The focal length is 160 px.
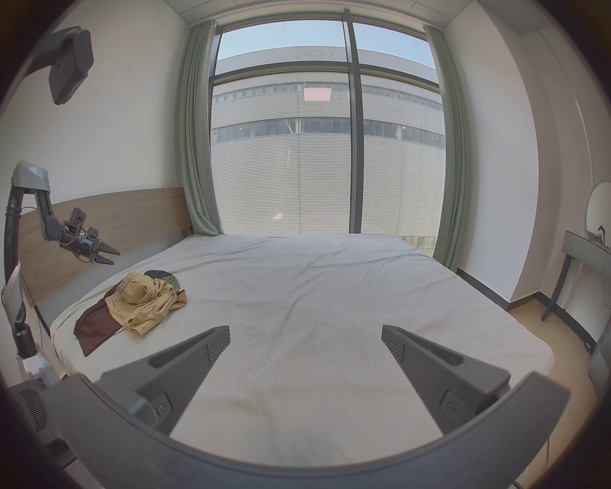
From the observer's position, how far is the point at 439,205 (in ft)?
4.529

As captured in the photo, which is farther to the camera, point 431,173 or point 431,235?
point 431,235

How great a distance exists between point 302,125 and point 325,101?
13.25 inches

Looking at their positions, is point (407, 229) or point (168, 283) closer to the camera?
point (168, 283)

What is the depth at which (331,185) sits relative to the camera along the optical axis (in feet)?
4.851

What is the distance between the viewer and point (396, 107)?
114.9cm

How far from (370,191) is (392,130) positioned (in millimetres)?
632

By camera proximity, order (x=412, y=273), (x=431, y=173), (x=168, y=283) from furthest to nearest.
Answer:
1. (x=431, y=173)
2. (x=412, y=273)
3. (x=168, y=283)

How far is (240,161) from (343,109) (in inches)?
43.29

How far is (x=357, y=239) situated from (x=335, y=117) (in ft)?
3.780

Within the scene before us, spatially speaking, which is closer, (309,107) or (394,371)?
(394,371)

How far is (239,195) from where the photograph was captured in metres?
1.488

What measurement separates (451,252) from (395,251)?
0.907 meters

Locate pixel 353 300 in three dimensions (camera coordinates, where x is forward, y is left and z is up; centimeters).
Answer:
(54.5, -16.8, -19.3)

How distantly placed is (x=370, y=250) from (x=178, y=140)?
1.918m

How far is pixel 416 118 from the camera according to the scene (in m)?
1.159

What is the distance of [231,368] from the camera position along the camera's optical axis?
30.5cm

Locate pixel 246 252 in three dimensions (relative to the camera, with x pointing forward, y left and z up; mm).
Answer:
(1022, 376, -47)

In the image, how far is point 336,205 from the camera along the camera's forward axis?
153.3 centimetres

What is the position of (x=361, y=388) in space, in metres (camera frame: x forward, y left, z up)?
(0.258, -0.114, -0.290)

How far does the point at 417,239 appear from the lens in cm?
149.3

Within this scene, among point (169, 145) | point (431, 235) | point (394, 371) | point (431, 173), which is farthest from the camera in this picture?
point (431, 235)

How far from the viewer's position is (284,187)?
4.858 ft
